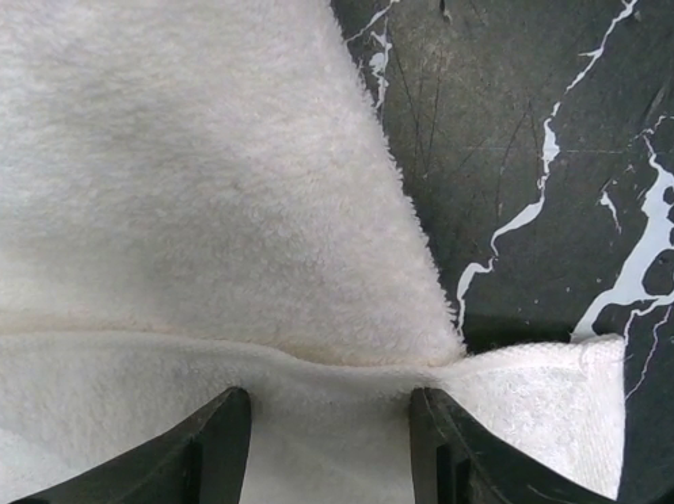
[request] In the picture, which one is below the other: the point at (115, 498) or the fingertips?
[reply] the point at (115, 498)
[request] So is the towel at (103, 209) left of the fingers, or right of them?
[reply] left
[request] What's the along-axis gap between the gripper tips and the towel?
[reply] 21 millimetres
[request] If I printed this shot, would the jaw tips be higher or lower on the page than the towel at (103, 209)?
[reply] lower
